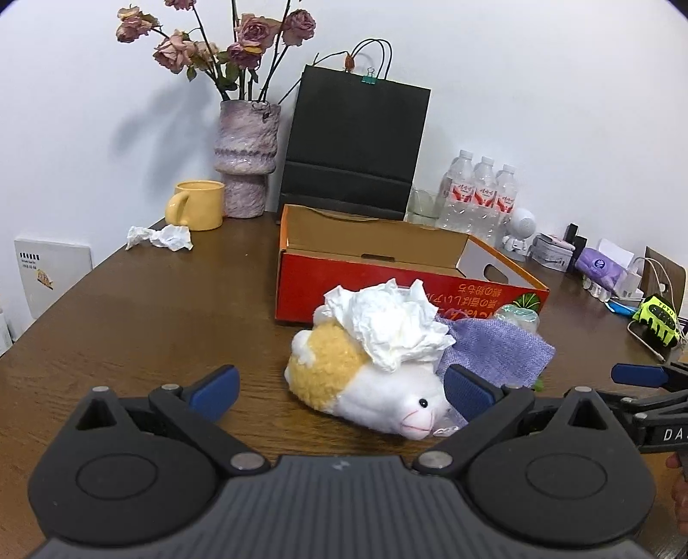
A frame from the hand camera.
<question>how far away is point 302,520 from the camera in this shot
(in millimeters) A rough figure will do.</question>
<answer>Approximately 43 millimetres</answer>
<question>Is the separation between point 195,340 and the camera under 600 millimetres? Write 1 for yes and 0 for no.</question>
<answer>1</answer>
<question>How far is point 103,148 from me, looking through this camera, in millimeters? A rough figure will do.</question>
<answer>Approximately 607 millimetres</answer>
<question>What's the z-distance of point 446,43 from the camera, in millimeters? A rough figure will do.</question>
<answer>Approximately 559 millimetres</answer>
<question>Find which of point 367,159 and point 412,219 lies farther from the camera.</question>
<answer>Point 412,219</answer>
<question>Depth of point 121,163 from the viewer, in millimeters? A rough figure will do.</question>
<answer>Approximately 634 millimetres</answer>
